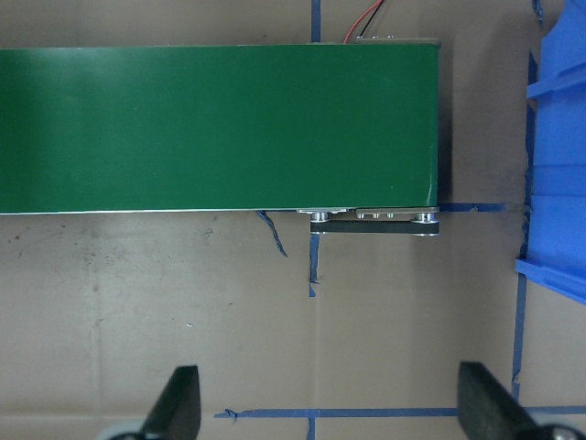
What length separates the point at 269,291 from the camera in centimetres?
48.2

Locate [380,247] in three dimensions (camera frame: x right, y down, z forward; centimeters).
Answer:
(9.6, 3.1, 48.0)

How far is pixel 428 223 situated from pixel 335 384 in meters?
0.222

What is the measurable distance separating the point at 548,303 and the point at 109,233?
0.505 metres

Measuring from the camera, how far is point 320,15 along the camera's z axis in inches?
17.93

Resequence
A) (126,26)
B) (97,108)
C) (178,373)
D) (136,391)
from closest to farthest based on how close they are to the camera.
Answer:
(178,373), (97,108), (126,26), (136,391)

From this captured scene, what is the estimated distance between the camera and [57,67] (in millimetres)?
386

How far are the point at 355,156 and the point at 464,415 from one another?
287 millimetres

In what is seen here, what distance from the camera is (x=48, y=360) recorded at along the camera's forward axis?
48.5 cm

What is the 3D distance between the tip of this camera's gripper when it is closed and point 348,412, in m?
0.379

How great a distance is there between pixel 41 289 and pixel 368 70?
1.384ft

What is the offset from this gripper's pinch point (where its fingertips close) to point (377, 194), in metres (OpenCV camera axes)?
(0.066, -0.081, 0.240)

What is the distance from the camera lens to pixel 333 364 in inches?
19.34

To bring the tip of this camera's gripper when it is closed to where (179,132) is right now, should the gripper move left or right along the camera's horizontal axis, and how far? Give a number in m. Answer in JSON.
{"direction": "left", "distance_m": 0.118}

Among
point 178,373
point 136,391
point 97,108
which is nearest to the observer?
point 178,373

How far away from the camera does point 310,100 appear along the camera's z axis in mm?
394

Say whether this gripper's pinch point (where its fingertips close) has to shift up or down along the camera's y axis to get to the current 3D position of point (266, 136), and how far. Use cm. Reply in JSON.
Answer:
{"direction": "up", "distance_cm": 13.6}

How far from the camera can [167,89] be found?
39.1 cm

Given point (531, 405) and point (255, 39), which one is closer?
point (255, 39)

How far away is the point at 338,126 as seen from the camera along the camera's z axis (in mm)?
397

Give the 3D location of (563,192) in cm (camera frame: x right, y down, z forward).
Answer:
(26.1, -2.7, 41.3)

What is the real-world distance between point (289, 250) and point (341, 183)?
11.6 centimetres

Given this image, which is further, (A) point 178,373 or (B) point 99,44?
(B) point 99,44

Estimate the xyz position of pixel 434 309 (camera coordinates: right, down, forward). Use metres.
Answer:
(0.160, 0.102, 0.488)

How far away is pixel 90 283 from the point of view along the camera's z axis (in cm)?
47.8

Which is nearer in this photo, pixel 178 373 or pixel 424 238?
pixel 178 373

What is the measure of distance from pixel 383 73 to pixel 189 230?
0.855 feet
